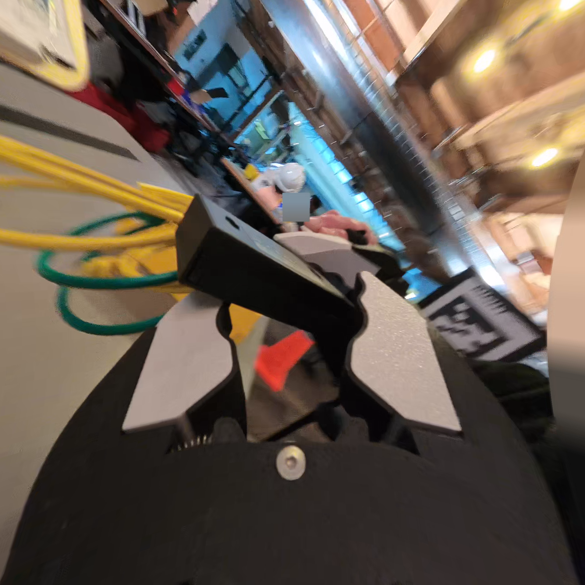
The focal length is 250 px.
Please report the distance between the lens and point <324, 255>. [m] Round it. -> 0.17
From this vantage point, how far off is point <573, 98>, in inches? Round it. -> 75
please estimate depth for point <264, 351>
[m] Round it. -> 1.83
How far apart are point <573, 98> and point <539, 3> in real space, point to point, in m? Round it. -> 0.87
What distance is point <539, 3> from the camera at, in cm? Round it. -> 200
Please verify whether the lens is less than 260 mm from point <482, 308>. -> No.
